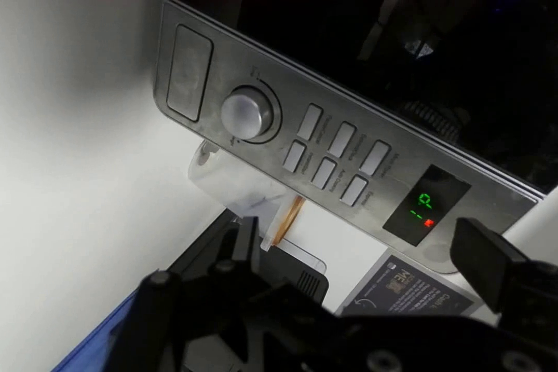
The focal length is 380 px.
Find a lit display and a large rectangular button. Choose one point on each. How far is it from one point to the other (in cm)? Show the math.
Lit display: at (426, 205), depth ≈ 21.9 cm
Large rectangular button: at (188, 72), depth ≈ 24.4 cm
Difference in the image plane ≈ 16.6 cm
Depth difference = 24.4 − 21.9 = 2.5 cm
Total distance = √(difference in the image plane² + depth difference²) = √(16.6² + 2.5²) = 16.8 cm
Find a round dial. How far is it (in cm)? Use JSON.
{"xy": [246, 112], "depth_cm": 22.8}
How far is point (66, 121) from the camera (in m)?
0.23
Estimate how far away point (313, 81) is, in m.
0.21
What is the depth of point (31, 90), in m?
0.20
